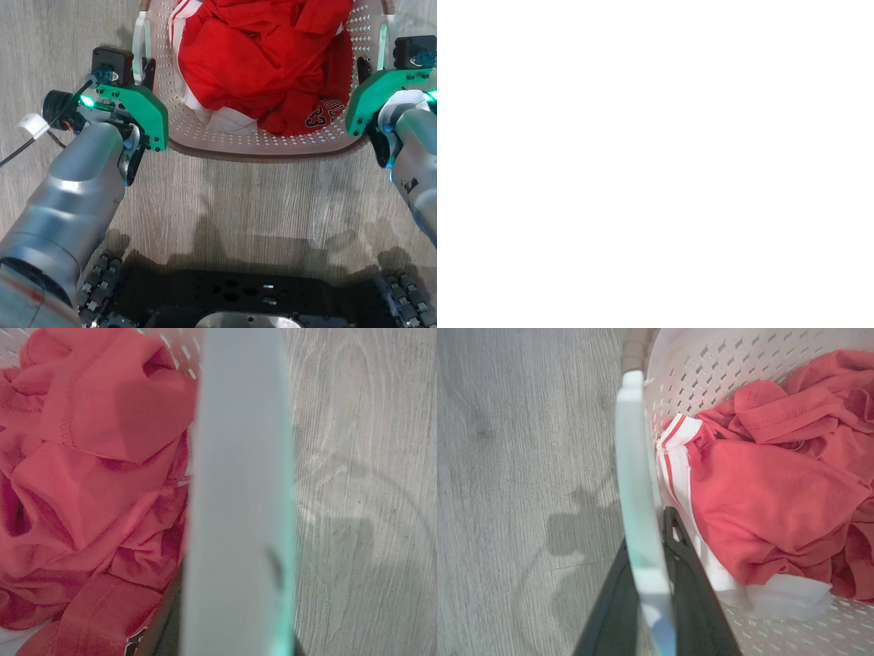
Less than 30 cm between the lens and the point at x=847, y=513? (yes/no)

yes

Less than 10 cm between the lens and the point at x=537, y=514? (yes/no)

no

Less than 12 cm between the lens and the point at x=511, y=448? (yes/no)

no

